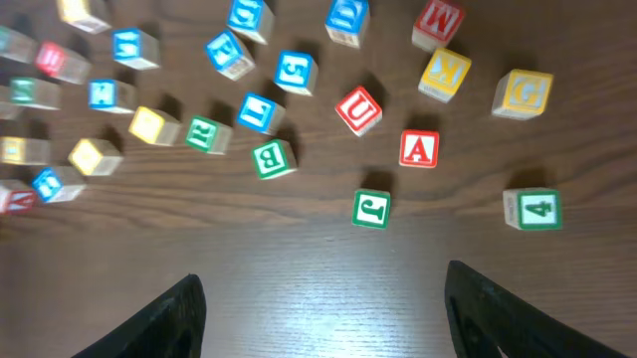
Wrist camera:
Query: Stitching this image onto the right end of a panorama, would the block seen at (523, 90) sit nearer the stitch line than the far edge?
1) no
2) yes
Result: 1) no
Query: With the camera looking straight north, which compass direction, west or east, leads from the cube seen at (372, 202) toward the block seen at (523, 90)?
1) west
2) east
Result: 2) east
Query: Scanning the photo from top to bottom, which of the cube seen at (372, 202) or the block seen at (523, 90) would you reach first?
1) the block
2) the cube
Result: 1) the block
